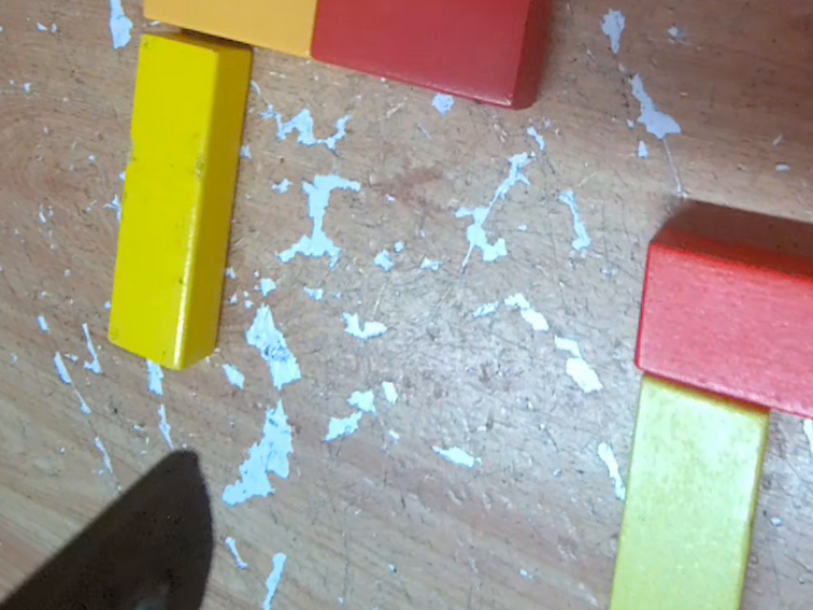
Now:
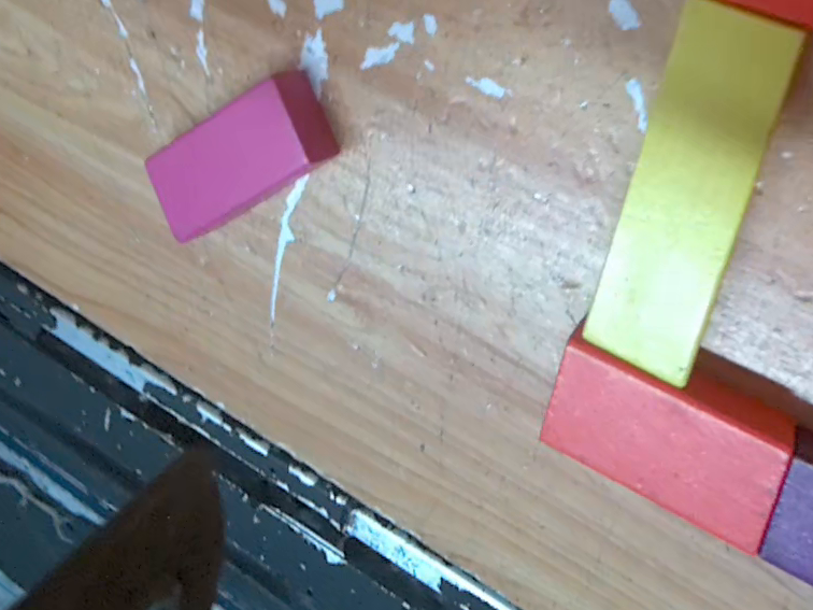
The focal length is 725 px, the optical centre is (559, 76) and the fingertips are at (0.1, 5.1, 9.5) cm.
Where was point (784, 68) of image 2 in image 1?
[753, 441]
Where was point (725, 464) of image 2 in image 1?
out of view
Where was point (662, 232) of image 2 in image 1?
out of view
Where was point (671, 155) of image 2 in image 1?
[653, 537]
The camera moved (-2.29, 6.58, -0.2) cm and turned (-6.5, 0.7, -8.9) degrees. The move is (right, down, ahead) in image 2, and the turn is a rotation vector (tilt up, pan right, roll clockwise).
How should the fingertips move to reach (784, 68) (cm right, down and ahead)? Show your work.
In image 1: (753, 441)
Lens distortion: small
Corrected for the turn = (753, 441) rotated by (6.5, -0.7, 8.9) degrees = (685, 366)
Disparity in y = 366 - 68 = 298 px
Pixels from centre = 366 - 76 = 290 px
Depth = (focal length * move down - pixels from centre * move ahead) / disparity = (725 * 6.58 - 290 * (-0.2)) / 298 = (4770.5 - (-58)) / 298 = 4828.5 / 298 = 16.2 cm
Right of the camera = (x - centre x) * depth / focal length = (784 - 559) * 16.2 / 725 = 5.0 cm
Down from the camera = (y - centre y) * depth / focal length = (68 - 76) * 16.2 / 725 = -0.2 cm
From the fingertips = (right, down, depth) - fingertips = (5.0, -0.2, 16.2) - (0.1, 5.1, 9.5) = (4.9, -5.3, 6.7) cm
Would the fingertips close on that exact spot? no
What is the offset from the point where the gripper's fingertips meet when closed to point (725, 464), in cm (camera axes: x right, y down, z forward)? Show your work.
In image 1: out of view, so can't triangulate
Depth: about 18.1 cm
Right of the camera: about 4.2 cm
Down from the camera: about 9.0 cm
From the fingertips = (right, down, depth) - fingertips = (4.2, 9.0, 18.1) - (0.1, 5.1, 9.5) = (4.1, 3.9, 8.6) cm
Would the fingertips close on that exact spot? no
